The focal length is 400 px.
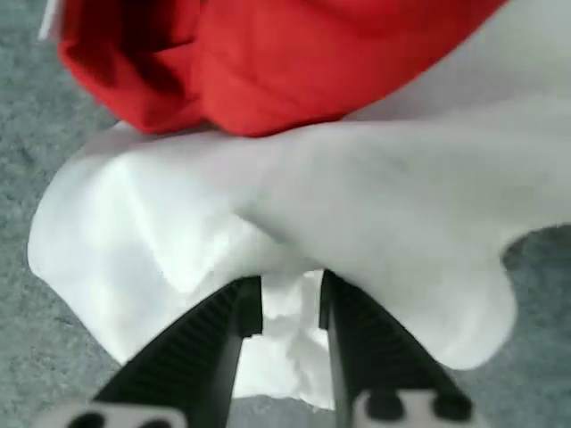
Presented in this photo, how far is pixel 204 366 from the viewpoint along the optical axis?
9.0cm

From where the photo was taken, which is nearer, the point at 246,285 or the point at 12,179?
the point at 246,285

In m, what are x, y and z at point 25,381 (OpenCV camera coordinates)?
(-0.145, 0.093, 0.225)

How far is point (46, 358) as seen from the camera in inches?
8.65

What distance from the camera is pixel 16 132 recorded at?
0.19m

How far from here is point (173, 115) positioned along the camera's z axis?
5.89 inches

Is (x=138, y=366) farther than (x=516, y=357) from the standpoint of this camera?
No

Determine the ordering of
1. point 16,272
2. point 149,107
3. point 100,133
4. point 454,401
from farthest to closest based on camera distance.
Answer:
point 16,272, point 100,133, point 149,107, point 454,401

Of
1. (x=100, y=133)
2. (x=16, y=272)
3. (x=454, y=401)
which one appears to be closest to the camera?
(x=454, y=401)

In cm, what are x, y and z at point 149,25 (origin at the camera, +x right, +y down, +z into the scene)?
(-5.2, -7.3, 15.5)

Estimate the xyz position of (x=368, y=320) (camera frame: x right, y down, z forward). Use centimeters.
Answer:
(2.2, 2.8, 10.6)

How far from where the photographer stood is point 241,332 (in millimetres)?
116

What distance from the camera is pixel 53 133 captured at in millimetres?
190

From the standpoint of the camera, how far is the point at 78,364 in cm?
21.8

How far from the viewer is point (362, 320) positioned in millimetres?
106

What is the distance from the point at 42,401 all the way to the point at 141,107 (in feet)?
0.61

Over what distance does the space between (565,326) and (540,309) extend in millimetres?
15

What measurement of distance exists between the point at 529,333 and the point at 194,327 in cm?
16.2

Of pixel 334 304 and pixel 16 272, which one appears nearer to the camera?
pixel 334 304

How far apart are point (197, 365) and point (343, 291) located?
0.05m

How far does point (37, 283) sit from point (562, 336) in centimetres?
25.7

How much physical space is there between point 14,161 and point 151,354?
6.10 inches

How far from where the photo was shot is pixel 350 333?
0.10 meters
